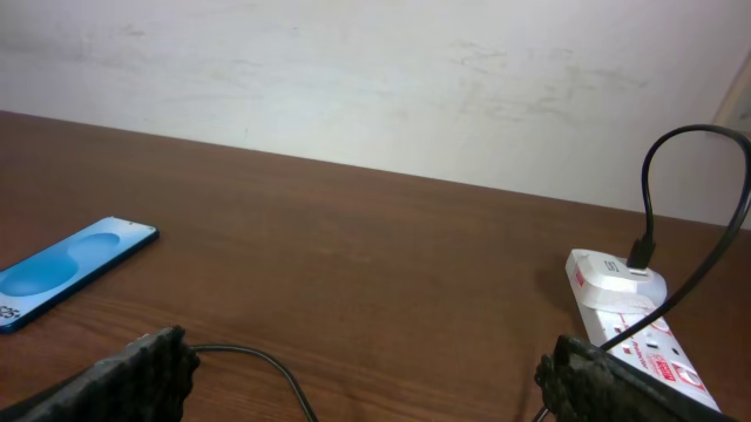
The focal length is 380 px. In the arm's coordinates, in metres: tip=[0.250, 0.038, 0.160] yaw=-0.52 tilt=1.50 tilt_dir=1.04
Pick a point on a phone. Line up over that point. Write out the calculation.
Phone: pixel (40, 281)
Where the gripper would land: below the picture
Offset right in the picture ≈ -0.285 m
Offset up in the picture ≈ 0.195 m
Picture right, in the arm's axes = (cos(yaw), sin(yaw)) = (cos(-0.52), sin(-0.52)) = (0.868, -0.497)
Picture up, in the arm's axes = (-sin(yaw), cos(yaw)) = (0.497, 0.868)
Move = offset right × picture right + offset up × picture up = -0.285 × (0.868, -0.497) + 0.195 × (0.497, 0.868) = (-0.150, 0.311) m
New position = tip + move = (0.250, 0.038) + (-0.150, 0.311) = (0.100, 0.349) m
Distance to move = √((-0.150)² + 0.311²) = 0.345 m
Lined up already (within 0.02 m)? 0.345 ≥ 0.02, so no
